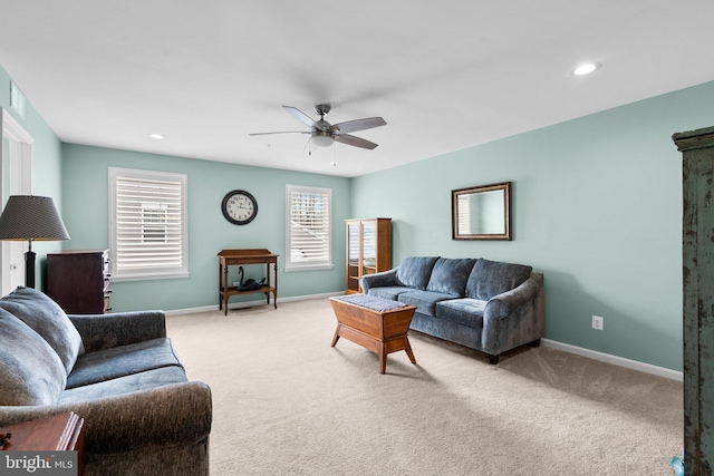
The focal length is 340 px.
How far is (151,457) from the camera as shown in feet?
3.94

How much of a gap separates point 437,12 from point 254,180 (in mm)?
4492

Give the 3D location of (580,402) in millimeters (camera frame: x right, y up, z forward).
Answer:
(1576, -1163, 2400)

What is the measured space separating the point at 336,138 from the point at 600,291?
290 centimetres

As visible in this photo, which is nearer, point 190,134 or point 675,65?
point 675,65

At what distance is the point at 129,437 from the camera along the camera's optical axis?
1.14 meters

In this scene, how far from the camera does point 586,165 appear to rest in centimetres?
336

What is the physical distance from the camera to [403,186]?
5.67 meters

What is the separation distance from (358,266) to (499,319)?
330cm

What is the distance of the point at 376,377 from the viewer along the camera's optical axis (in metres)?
2.83

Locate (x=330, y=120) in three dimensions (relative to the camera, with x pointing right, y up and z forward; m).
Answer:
(-0.27, 1.19, 3.46)

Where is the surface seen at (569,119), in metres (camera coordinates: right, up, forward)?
(2.16, 1.20, 3.47)

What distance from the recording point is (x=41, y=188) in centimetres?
342

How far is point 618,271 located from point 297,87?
3.29 m

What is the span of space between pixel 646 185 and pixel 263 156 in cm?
449

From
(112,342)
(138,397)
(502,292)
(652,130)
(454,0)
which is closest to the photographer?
(138,397)

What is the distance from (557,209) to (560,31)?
206 centimetres

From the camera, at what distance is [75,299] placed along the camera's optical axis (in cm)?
325

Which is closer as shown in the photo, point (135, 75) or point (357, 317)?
point (135, 75)

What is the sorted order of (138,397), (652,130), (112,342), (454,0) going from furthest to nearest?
1. (652,130)
2. (112,342)
3. (454,0)
4. (138,397)

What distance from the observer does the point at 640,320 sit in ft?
9.84

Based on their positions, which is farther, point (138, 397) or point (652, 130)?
point (652, 130)

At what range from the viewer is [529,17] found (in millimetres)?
1865
